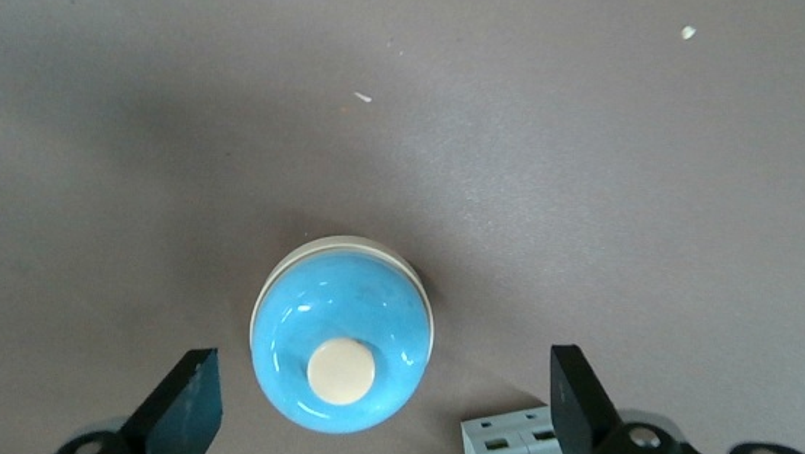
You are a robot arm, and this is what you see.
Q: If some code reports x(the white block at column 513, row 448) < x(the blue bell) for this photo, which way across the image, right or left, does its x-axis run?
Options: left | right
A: left
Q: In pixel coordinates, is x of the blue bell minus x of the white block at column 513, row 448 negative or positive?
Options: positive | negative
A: negative
